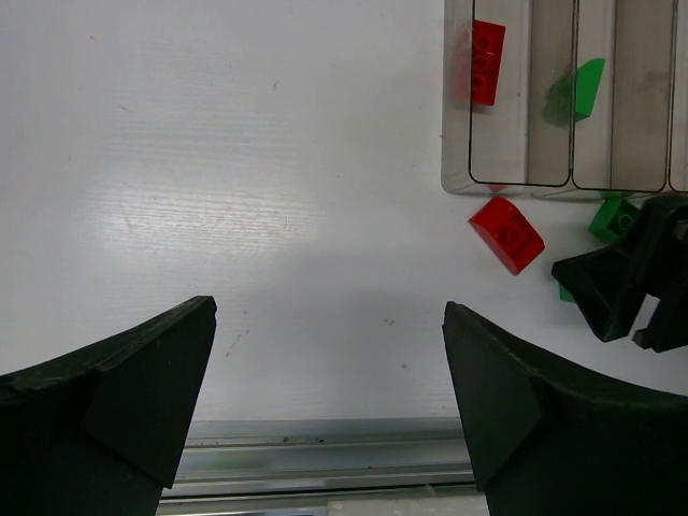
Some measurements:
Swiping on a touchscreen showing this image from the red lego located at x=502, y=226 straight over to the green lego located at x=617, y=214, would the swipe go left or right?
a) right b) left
a

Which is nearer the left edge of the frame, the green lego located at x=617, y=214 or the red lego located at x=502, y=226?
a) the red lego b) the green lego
a

